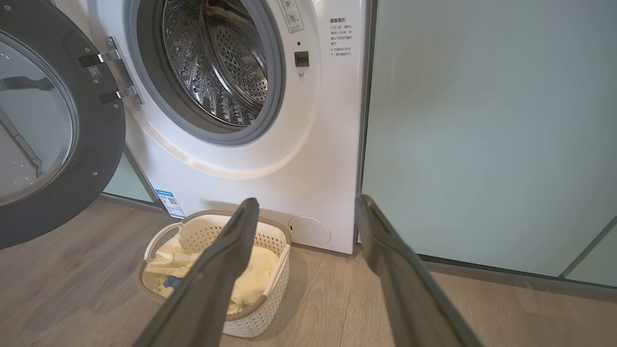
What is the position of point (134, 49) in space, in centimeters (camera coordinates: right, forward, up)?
(-34.3, 45.5, 24.1)

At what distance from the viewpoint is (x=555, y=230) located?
0.399m

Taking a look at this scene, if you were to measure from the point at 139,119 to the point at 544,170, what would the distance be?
0.794 meters

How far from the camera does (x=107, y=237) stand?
2.499ft

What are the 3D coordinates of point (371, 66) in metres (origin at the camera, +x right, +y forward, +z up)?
(0.090, 0.341, 0.152)

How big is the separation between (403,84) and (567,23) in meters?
0.187

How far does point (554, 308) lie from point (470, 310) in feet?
0.612

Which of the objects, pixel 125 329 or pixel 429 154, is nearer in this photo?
pixel 429 154

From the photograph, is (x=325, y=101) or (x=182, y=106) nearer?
(x=325, y=101)

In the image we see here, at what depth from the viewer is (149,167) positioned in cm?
64.6

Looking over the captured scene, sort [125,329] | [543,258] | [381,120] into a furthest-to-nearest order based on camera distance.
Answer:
[125,329] → [543,258] → [381,120]

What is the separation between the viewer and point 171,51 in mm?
519

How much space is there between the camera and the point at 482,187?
0.394 m

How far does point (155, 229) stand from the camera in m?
0.773

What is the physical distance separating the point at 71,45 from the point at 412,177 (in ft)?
2.150

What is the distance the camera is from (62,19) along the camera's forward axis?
1.251 ft

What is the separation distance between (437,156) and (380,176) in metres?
0.100

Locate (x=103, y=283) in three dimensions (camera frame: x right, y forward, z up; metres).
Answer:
(-0.553, 0.617, -0.301)

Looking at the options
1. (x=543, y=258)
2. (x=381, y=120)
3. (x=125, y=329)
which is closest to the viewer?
(x=381, y=120)

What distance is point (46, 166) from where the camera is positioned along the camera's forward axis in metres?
0.425

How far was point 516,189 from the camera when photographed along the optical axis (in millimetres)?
378

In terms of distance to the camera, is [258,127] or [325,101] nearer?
[325,101]

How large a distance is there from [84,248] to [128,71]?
2.022ft
